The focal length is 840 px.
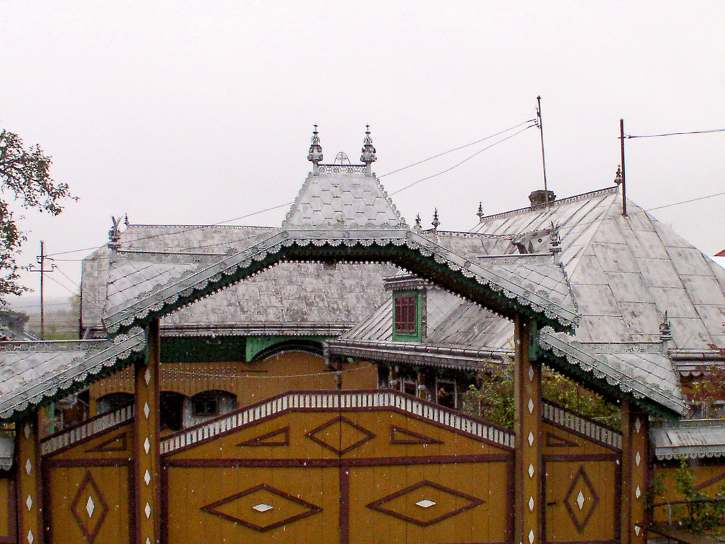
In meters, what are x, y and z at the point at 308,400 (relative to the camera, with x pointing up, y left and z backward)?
(-1.74, 0.73, -11.50)

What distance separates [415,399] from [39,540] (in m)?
5.24

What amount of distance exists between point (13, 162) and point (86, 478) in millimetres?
18429

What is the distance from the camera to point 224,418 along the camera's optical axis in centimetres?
1160

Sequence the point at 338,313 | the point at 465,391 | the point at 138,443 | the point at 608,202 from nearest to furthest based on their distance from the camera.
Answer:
the point at 138,443 < the point at 465,391 < the point at 608,202 < the point at 338,313

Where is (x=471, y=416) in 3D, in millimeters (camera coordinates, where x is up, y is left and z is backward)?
(-2019, -1527, -11727)

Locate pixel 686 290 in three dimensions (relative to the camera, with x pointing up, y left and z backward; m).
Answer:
(-0.49, -8.68, -22.29)

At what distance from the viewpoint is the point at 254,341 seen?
97.2 ft

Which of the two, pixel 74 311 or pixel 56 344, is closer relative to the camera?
pixel 56 344

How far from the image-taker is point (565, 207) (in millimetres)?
27787

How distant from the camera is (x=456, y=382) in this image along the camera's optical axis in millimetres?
20026

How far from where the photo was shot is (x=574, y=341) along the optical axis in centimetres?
1173

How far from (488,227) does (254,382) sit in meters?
11.2

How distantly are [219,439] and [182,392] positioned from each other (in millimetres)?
16597

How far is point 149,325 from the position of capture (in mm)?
11019

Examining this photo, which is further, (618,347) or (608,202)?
(608,202)

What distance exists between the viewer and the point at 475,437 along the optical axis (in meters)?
11.7

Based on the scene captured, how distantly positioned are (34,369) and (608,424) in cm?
794

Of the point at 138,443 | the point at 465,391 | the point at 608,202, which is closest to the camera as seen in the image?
the point at 138,443

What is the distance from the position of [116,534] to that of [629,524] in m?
6.95

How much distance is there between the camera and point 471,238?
30446mm

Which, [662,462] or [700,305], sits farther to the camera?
[700,305]

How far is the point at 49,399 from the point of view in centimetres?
1073
